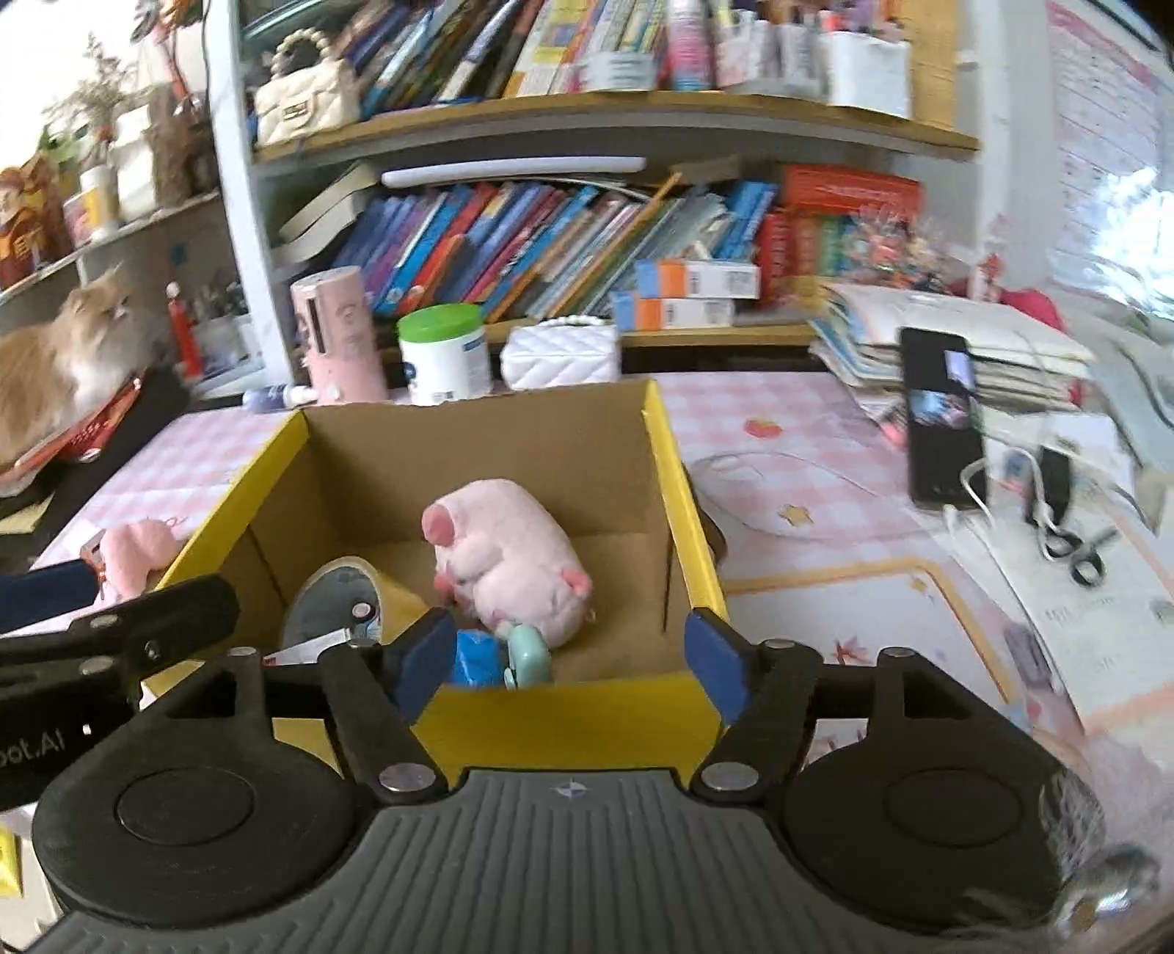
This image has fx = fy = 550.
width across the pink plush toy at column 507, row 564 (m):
0.074
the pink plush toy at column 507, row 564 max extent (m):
0.106
